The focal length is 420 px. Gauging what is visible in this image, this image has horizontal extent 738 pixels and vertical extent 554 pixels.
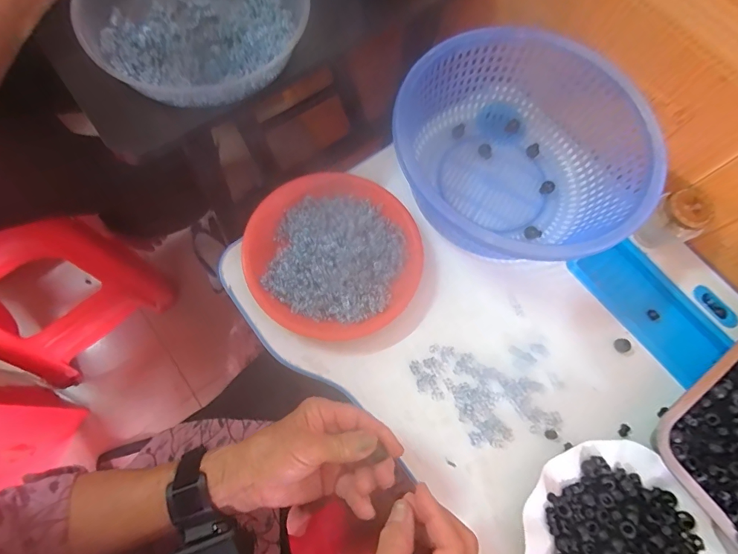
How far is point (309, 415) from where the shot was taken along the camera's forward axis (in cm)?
35.7

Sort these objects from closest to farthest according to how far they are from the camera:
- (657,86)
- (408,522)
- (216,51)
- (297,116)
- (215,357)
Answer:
(408,522) < (216,51) < (657,86) < (297,116) < (215,357)

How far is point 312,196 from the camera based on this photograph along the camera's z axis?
1.634 ft

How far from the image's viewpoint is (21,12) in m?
0.412

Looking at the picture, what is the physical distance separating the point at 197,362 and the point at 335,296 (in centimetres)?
74.9

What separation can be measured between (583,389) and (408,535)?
0.875 ft

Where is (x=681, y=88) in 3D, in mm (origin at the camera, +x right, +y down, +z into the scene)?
(321, -194, 459)

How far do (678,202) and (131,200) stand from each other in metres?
0.698

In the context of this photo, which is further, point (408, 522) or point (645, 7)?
point (645, 7)

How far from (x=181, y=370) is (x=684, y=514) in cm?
99.2

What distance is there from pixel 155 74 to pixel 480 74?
374mm

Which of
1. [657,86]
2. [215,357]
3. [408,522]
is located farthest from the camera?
[215,357]

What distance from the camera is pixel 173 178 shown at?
605 mm

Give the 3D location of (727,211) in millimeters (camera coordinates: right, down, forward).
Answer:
(392, -72, 494)

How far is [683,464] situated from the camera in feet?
1.384

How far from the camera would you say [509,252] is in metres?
0.414

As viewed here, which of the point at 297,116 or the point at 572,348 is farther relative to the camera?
the point at 297,116

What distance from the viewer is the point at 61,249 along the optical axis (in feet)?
2.253

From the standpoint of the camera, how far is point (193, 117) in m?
0.548

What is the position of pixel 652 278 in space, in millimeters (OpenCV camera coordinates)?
(342, 2, 538)

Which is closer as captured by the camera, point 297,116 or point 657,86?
point 657,86

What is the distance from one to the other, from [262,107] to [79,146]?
244 mm

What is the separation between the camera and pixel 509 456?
43.9 cm
